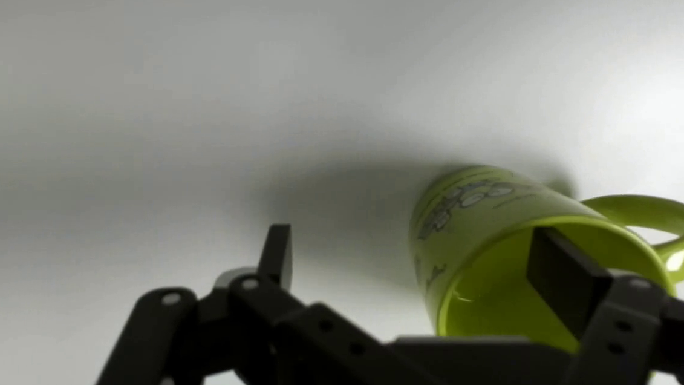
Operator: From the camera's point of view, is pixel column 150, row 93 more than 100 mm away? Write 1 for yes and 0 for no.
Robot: 1
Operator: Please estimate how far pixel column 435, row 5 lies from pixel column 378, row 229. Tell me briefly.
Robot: Somewhere around 125 mm.
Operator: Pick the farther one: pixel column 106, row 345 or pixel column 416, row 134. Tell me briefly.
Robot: Probably pixel column 106, row 345.
